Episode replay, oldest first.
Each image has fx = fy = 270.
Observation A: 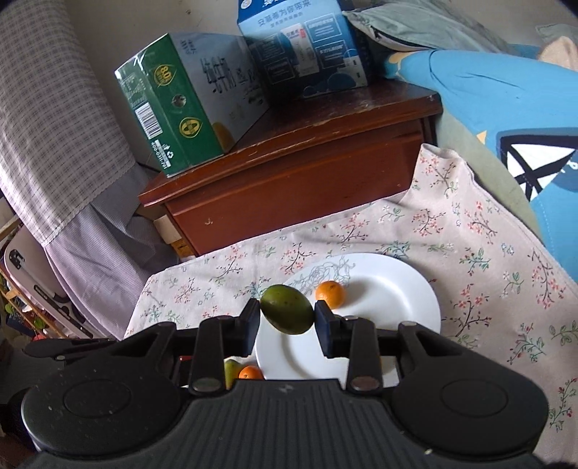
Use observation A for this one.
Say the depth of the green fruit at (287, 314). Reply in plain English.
It's roughly 13.6 centimeters from the lens.

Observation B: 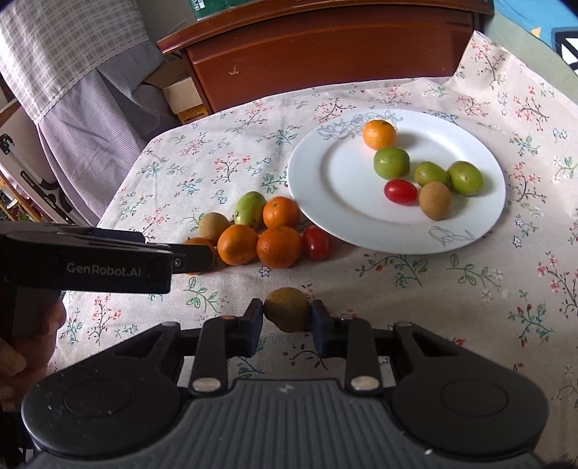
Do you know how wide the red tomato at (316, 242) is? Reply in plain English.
About 2.0 centimeters.

